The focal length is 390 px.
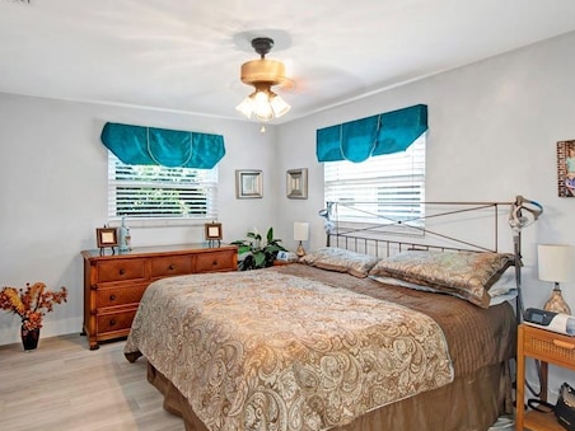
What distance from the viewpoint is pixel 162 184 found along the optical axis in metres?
4.52

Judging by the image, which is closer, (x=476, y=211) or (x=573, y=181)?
(x=573, y=181)

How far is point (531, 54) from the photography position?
2.88 metres

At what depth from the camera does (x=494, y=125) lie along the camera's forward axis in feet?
10.2

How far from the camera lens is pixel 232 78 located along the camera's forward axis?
3383 millimetres

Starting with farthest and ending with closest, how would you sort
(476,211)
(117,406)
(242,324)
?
(476,211)
(117,406)
(242,324)

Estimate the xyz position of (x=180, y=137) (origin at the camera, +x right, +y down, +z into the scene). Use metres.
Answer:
(-1.27, -0.91, 4.52)

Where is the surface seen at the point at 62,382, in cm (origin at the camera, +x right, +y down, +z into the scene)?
(-176, 131, 289)

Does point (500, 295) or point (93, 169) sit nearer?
point (500, 295)

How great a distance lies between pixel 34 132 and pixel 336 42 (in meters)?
3.08

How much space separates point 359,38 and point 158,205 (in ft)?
9.53

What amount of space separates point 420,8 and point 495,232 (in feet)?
5.63

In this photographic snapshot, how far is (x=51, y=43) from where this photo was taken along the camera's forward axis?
8.43 feet

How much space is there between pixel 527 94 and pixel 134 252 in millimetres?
3631

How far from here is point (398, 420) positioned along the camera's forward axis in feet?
6.81

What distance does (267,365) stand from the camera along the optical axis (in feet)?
5.42

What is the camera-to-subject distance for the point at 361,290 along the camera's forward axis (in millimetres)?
2874

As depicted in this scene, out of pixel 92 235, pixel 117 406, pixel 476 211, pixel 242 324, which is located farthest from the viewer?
pixel 92 235

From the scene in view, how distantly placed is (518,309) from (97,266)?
345 cm

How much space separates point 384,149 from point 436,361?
84.8 inches

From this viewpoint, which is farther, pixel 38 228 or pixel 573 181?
pixel 38 228

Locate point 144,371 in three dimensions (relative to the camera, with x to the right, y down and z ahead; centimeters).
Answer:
(-120, 131, 315)

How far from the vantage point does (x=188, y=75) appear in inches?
129
